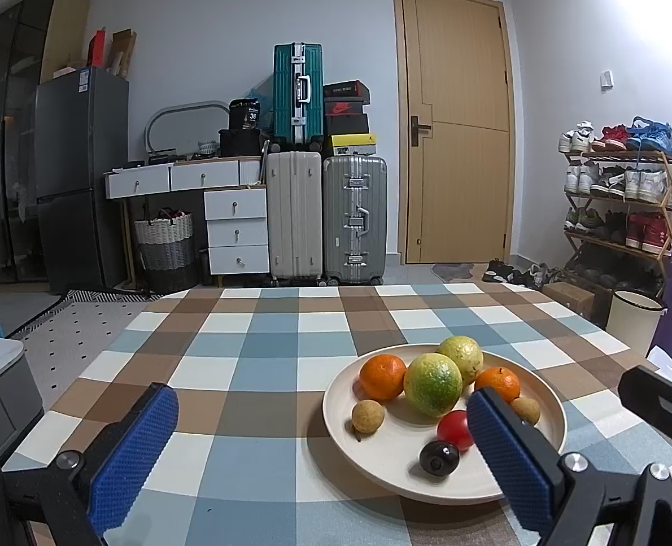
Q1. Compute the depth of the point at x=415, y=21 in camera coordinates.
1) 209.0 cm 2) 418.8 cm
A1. 1

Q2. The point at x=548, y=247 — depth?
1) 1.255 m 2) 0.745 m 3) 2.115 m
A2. 3

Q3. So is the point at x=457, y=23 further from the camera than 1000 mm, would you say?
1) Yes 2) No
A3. 1

